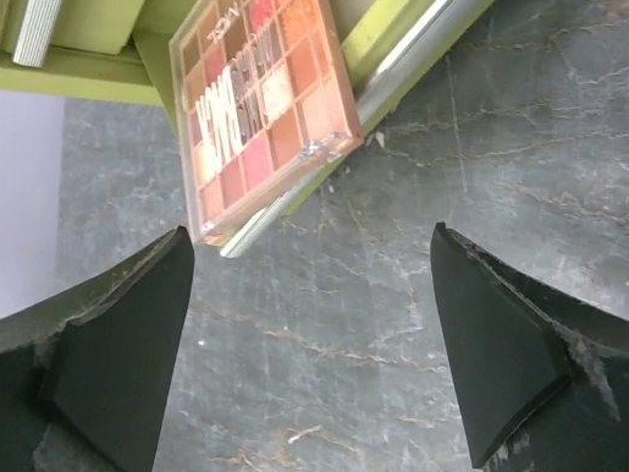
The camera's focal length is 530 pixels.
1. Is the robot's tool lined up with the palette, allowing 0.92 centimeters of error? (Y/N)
N
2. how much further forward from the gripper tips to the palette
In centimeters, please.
6.0 centimeters
